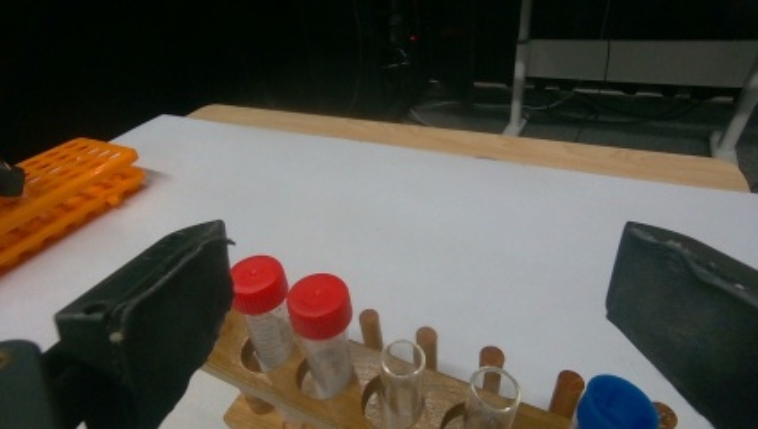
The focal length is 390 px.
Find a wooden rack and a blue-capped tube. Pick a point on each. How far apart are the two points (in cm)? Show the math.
Wooden rack: pixel (358, 394), depth: about 14.6 cm
Blue-capped tube: pixel (617, 403), depth: about 10.0 cm
Gap across the image: about 7.2 cm
Depth gap = 14.6 - 10.0 = 4.6 cm
Straight-line distance = sqrt(gap across the image^2 + depth gap^2) = sqrt(7.2^2 + 4.6^2) = 8.5 cm
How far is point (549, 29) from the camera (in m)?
1.681
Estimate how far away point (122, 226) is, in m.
0.411
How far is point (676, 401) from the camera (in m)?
0.210
